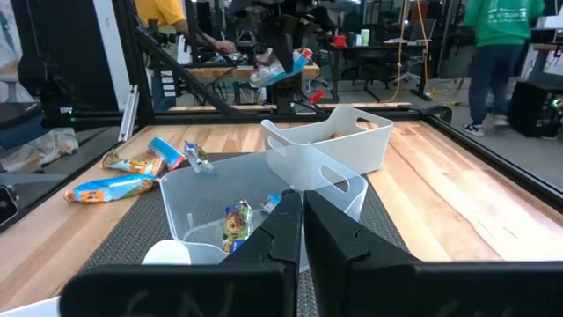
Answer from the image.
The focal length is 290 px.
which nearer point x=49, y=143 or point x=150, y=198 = point x=150, y=198
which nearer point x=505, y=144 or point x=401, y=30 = point x=505, y=144
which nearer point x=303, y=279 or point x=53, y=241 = point x=303, y=279
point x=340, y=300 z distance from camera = 6.7 cm
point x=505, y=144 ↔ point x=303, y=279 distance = 283.1 cm
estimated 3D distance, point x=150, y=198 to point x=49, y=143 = 265.9 cm
